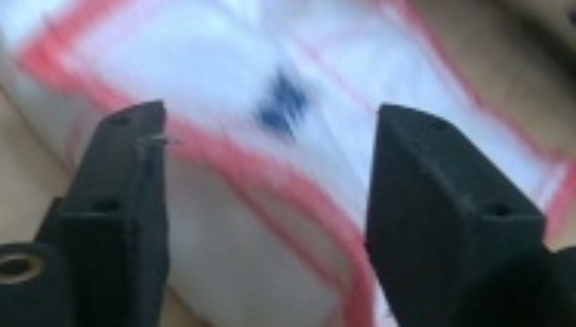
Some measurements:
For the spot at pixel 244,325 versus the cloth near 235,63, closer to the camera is the spot at pixel 244,325.
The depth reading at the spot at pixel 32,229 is 17 centimetres.
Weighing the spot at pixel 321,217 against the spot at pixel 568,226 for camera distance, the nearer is the spot at pixel 321,217.
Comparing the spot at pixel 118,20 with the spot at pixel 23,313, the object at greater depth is the spot at pixel 118,20.
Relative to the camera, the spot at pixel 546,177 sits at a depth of 24 centimetres.
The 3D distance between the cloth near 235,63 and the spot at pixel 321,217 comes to 7 centimetres.
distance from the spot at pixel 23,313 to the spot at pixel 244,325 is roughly 10 centimetres
